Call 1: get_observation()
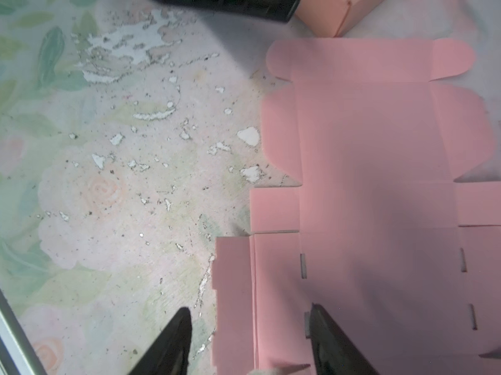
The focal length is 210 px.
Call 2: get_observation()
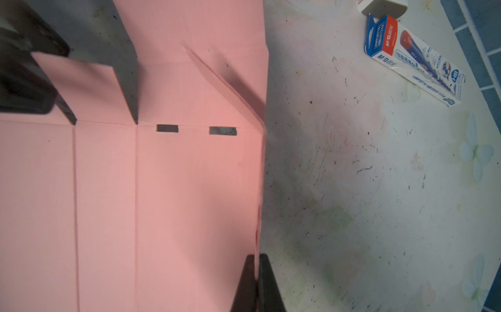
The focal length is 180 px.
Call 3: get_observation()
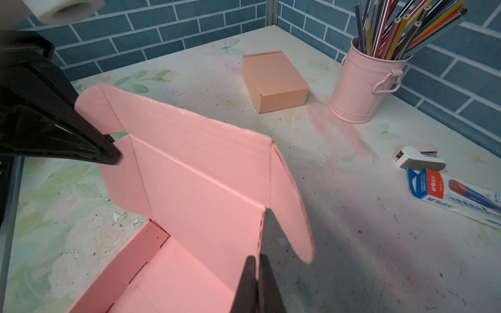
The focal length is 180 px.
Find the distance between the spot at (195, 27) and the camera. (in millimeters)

576

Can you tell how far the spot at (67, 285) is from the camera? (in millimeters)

210

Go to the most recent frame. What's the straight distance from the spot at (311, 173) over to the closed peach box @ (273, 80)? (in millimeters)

199

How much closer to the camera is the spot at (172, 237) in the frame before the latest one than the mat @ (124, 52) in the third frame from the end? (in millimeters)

94

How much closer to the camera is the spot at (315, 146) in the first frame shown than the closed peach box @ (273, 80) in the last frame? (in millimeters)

160

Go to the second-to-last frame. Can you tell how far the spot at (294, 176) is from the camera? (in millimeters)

201

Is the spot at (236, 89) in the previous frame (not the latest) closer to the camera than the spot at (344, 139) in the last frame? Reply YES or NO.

YES

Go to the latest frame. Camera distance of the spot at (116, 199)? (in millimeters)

192

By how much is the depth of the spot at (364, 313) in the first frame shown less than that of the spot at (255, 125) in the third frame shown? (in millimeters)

177

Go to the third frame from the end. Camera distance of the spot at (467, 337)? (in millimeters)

182

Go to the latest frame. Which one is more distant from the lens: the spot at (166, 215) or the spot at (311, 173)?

spot at (311, 173)

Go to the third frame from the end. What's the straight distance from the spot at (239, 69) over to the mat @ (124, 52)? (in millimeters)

120

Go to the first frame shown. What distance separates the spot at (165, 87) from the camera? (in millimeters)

215

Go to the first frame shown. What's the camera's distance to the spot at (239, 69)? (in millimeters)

222

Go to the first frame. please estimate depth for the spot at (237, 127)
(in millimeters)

210

